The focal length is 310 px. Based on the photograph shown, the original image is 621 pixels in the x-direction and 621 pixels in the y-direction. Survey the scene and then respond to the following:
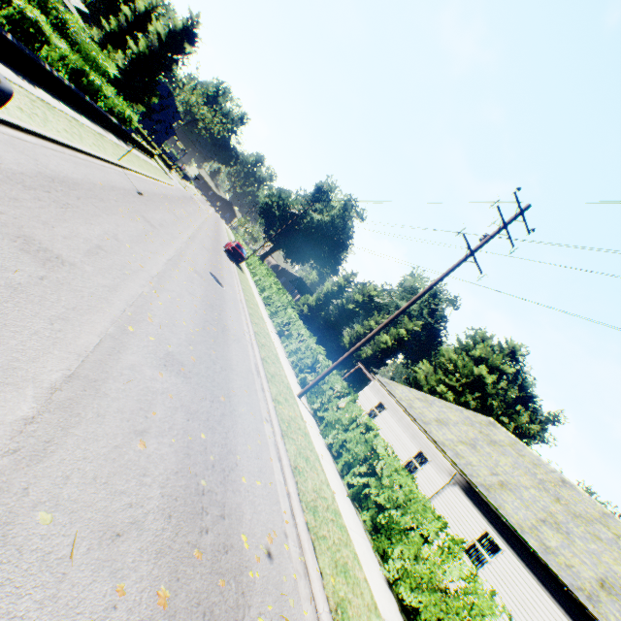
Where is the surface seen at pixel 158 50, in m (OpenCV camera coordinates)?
(-20.05, -34.27, 41.00)

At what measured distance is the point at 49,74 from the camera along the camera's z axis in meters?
12.3

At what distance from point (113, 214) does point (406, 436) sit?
63.2 feet

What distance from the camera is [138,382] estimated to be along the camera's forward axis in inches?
176

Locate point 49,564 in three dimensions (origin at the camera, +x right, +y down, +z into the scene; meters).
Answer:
(-1.84, 1.79, 2.19)

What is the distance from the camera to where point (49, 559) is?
2203 millimetres

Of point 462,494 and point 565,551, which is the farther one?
point 462,494

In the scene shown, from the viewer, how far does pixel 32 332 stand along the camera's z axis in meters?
3.49

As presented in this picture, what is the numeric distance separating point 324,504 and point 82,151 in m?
13.4

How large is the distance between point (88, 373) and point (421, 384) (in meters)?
54.4

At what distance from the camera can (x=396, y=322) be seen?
6212 cm

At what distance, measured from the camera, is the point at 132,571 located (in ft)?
8.58

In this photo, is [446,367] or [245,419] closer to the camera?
[245,419]

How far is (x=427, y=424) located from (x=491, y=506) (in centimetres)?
585

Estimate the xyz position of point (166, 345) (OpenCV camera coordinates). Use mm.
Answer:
(-2793, 687, 6020)

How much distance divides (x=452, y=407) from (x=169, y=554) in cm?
2361

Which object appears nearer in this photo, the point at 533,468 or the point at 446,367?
the point at 533,468

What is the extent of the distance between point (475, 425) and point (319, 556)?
1969 centimetres

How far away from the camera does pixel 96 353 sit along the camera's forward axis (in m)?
4.15

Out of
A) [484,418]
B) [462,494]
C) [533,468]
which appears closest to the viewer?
[462,494]

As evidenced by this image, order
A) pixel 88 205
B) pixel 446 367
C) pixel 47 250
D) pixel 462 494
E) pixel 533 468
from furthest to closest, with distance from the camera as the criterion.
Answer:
1. pixel 446 367
2. pixel 533 468
3. pixel 462 494
4. pixel 88 205
5. pixel 47 250

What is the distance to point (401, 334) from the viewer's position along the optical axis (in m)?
53.3

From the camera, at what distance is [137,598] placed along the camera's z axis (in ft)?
8.23
